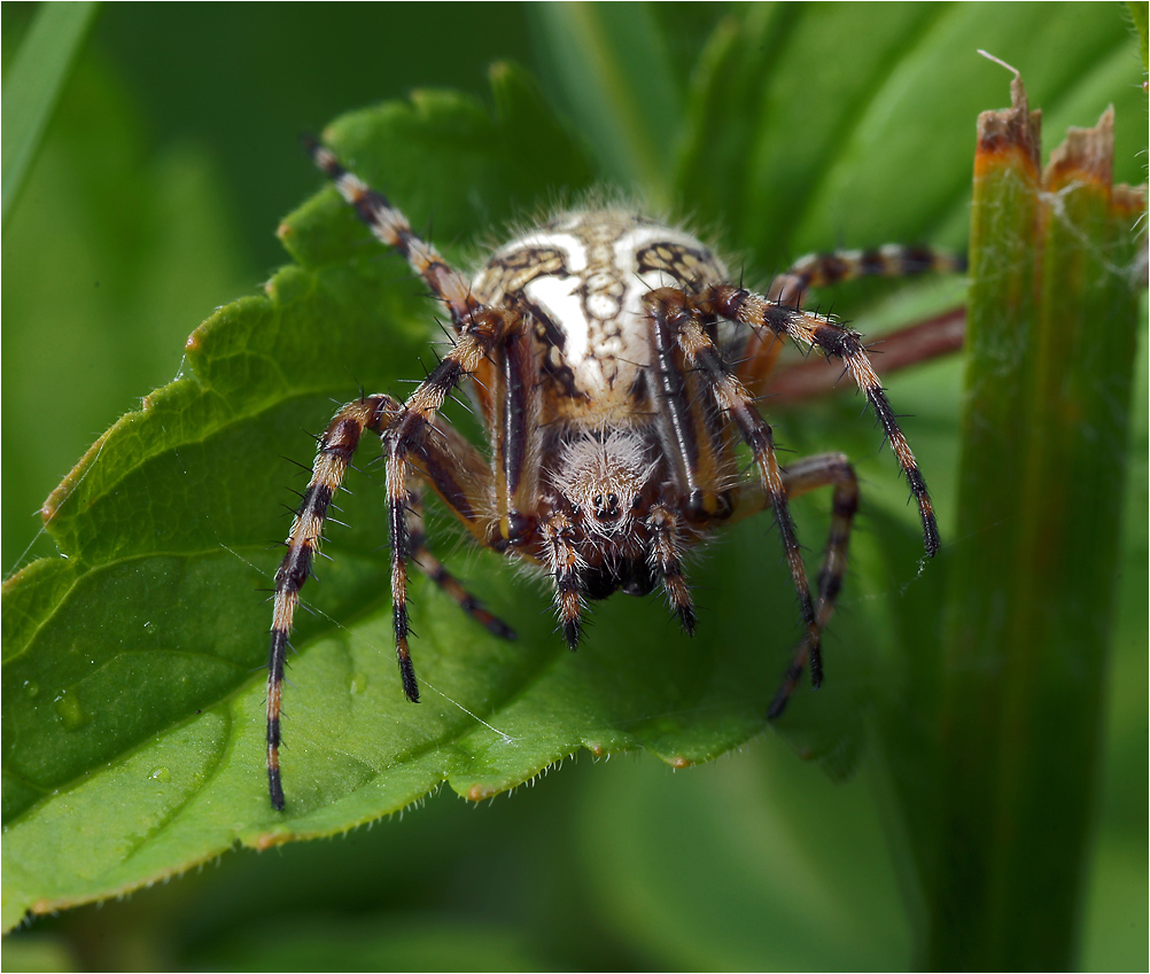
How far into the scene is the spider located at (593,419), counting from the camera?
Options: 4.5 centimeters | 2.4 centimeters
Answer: 4.5 centimeters
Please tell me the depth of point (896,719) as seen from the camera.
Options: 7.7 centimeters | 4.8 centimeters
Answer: 4.8 centimeters
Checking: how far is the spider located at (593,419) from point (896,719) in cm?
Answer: 1.4 centimeters
